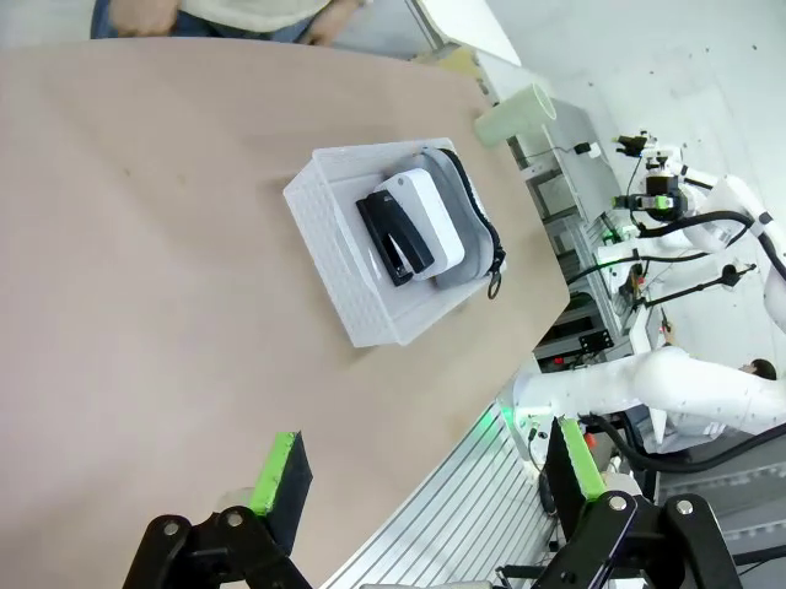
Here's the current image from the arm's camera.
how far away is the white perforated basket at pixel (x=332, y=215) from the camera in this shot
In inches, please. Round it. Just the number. 17
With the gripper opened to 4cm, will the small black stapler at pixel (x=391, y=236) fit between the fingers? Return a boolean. False
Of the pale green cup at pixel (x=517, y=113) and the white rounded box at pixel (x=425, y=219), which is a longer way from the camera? pale green cup
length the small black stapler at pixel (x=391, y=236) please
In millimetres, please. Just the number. 108
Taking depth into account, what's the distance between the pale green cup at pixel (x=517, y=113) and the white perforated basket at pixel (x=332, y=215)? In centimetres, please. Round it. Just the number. 57
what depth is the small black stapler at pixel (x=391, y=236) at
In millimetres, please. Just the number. 536
